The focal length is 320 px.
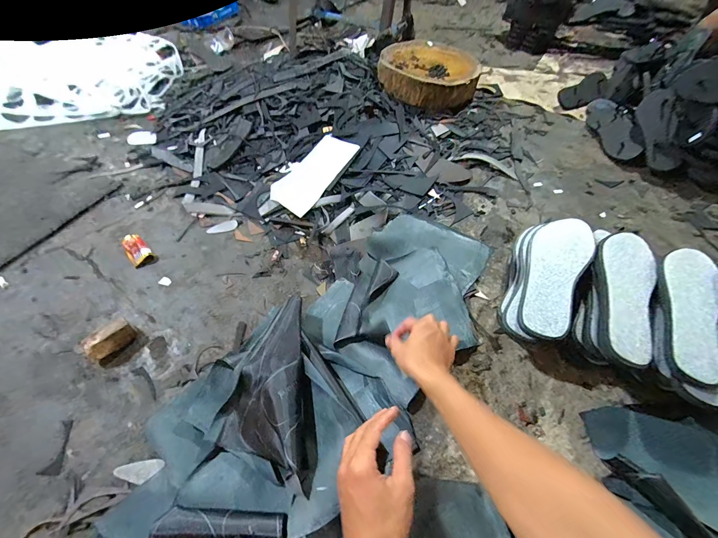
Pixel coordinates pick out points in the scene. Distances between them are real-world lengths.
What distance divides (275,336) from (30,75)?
54.01 inches

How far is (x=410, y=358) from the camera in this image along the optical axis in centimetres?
44.3

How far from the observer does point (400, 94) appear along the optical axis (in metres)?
1.038

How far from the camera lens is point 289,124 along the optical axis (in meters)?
0.966

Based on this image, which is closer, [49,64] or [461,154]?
[461,154]

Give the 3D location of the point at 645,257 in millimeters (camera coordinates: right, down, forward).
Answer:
(503, -20, 555)

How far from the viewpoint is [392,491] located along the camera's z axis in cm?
31.1

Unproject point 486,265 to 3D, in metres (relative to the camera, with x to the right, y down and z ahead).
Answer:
(0.275, -0.008, 0.683)

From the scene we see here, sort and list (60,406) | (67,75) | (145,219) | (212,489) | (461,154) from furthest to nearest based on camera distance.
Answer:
(67,75) > (461,154) > (145,219) > (60,406) > (212,489)

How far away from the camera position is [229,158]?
932 millimetres

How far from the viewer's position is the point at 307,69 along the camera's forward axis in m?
1.074

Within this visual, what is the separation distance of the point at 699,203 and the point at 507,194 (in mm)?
492

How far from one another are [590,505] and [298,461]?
345 millimetres

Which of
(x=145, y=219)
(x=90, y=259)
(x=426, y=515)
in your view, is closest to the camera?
(x=426, y=515)

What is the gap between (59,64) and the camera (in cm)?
112.2

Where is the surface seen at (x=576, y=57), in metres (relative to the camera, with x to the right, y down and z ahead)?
(0.937, -0.913, 1.363)

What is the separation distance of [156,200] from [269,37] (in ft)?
3.367

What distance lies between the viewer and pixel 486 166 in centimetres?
88.5

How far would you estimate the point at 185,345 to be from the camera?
24.43 inches

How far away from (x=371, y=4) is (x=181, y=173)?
1.481 meters

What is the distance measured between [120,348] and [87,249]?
31.9 centimetres

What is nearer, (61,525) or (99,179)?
(61,525)

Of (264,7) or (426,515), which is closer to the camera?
(426,515)
